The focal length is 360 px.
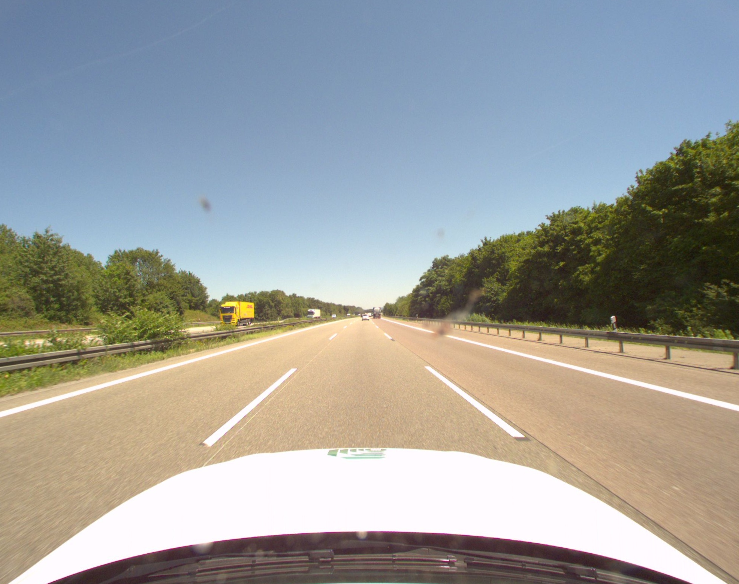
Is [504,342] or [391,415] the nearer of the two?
[391,415]

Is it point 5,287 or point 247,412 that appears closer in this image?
point 247,412

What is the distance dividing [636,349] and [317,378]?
12.7 m

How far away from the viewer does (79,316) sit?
38437mm

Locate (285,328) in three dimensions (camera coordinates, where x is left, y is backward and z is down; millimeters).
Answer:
(8638, -36265, 3655)

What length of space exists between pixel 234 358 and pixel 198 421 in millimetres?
8133

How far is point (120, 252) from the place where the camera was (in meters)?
58.7

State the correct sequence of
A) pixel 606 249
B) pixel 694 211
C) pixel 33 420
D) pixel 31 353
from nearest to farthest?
pixel 33 420 < pixel 31 353 < pixel 694 211 < pixel 606 249

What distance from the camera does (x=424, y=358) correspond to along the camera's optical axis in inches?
479

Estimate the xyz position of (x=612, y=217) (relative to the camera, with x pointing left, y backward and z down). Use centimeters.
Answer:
(-1965, -3088, -586)

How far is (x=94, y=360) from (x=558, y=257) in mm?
37566

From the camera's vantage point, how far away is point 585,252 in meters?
32.0

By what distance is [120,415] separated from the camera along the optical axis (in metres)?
5.36

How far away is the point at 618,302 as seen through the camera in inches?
1034

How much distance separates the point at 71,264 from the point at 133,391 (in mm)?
50013

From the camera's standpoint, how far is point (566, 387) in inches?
295

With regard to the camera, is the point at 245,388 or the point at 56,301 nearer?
the point at 245,388

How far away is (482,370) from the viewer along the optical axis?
968 cm

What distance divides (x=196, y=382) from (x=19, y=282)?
40.5 metres

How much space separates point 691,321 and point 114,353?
2568 cm

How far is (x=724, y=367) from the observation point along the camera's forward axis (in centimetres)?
1001

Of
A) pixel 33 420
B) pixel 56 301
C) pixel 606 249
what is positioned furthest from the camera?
pixel 56 301

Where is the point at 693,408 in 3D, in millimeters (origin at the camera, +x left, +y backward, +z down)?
(-4984, -5799, 1793)
